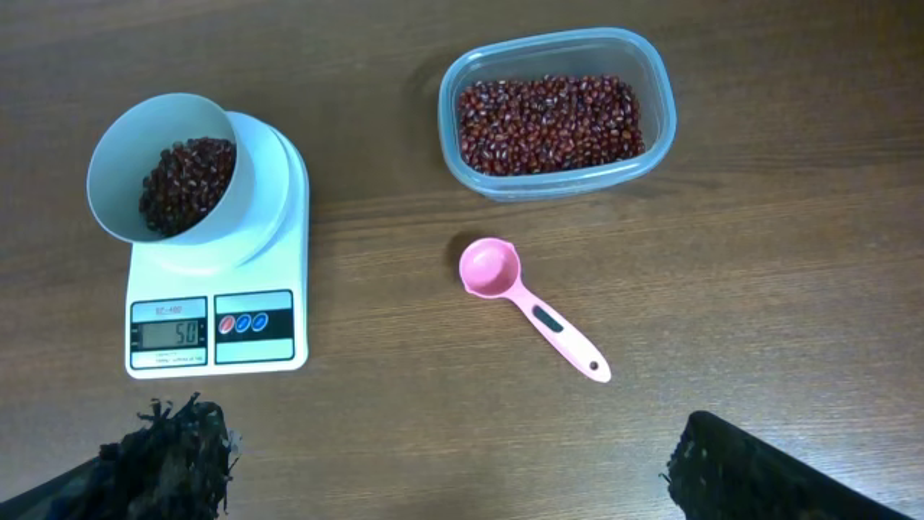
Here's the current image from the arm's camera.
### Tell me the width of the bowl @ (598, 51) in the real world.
Around 0.163 m

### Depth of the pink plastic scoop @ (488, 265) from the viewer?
Around 0.376 m

